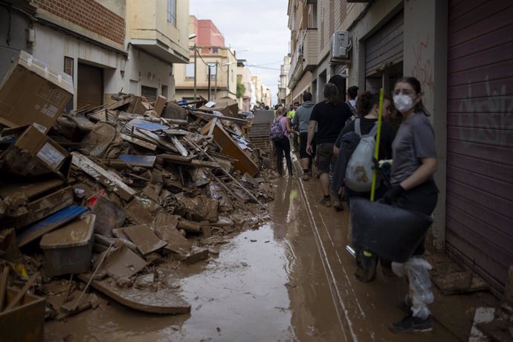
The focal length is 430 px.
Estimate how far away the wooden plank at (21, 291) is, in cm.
297.9
